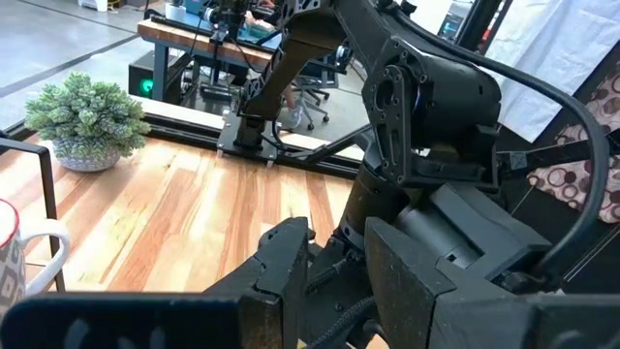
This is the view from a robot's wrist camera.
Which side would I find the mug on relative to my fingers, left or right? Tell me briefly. Looks like left.
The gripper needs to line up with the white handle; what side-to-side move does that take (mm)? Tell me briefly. Should be 206 millimeters left.
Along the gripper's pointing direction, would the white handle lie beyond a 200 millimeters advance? No
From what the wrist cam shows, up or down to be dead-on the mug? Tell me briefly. I'd say down.
